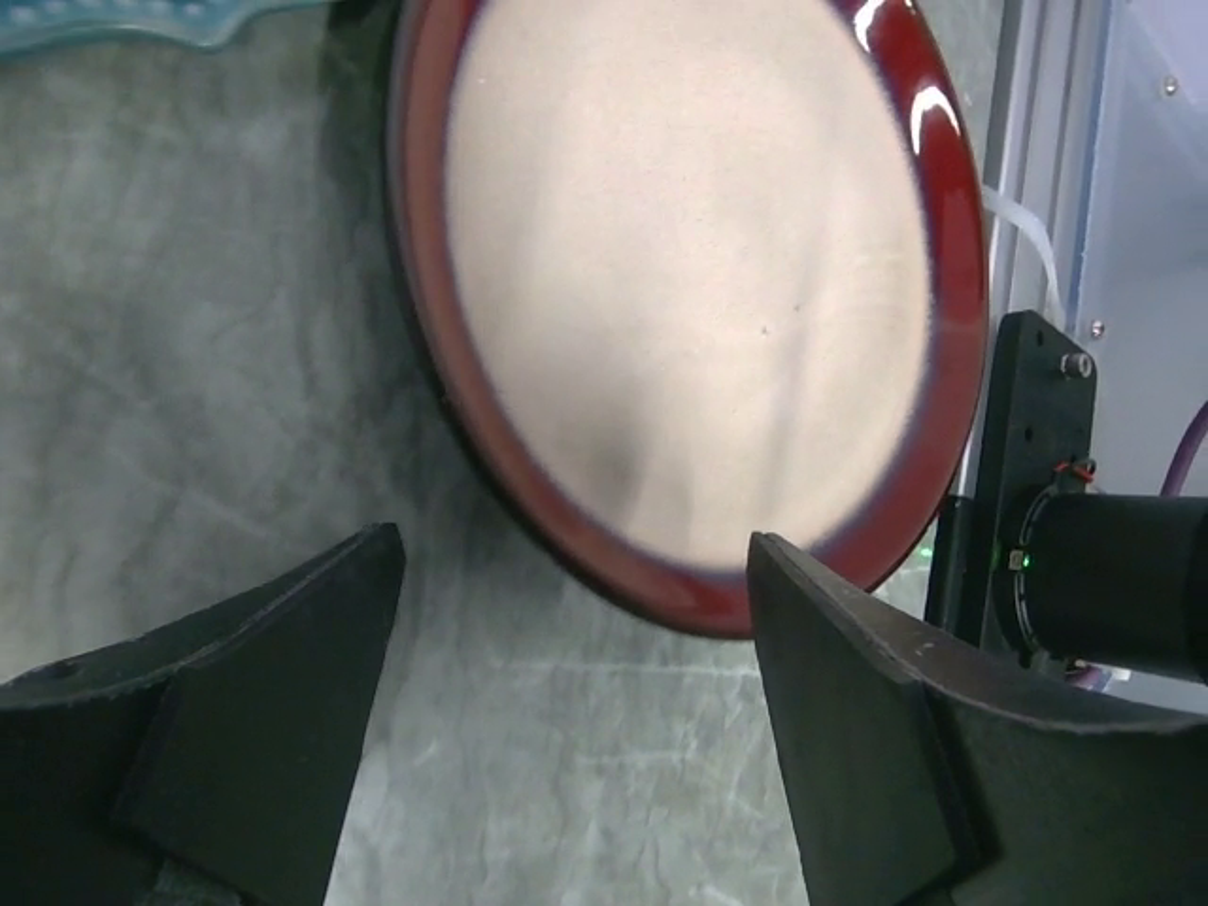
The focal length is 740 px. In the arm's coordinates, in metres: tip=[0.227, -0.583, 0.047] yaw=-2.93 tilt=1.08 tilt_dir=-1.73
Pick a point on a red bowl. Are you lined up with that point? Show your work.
Red bowl: at (686, 599)
Where the gripper would land, going straight down: (561, 544)
Gap right in the image ≈ 0.036 m
Gap up in the image ≈ -0.014 m
Image right, in the arm's axes = (cos(yaw), sin(yaw)) = (cos(-2.93), sin(-2.93)) = (-0.978, -0.210)
Image up, in the arm's axes = (-sin(yaw), cos(yaw)) = (0.210, -0.978)
Move = gap right · image right + gap up · image up = 0.036 · (-0.978, -0.210) + (-0.014) · (0.210, -0.978) = (-0.038, 0.006) m
New position = tip + move = (0.227, -0.583) + (-0.038, 0.006) = (0.189, -0.577) m
Length of the move = √((-0.038)² + 0.006²) = 0.038 m
Lined up (within 0.02 m)? 0.038 ≥ 0.02, so no
